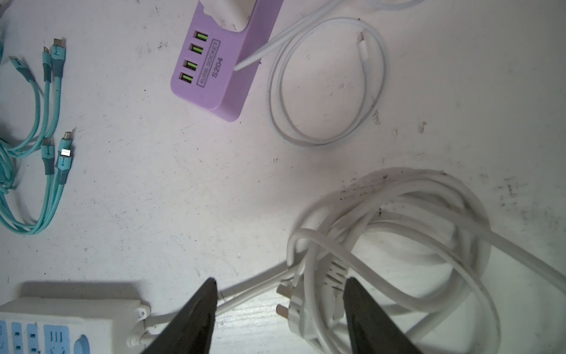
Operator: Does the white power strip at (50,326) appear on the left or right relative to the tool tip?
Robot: left
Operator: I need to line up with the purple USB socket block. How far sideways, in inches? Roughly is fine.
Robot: left by 2 inches
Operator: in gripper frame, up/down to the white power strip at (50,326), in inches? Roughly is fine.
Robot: down by 5 inches
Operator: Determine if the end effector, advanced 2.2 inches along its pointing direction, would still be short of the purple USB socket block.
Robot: yep
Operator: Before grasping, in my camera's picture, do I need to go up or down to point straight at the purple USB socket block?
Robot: up
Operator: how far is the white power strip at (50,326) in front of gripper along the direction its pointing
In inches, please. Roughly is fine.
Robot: approx. 2 inches
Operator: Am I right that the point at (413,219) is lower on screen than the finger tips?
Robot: nope
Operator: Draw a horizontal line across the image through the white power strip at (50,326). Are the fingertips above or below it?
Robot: above
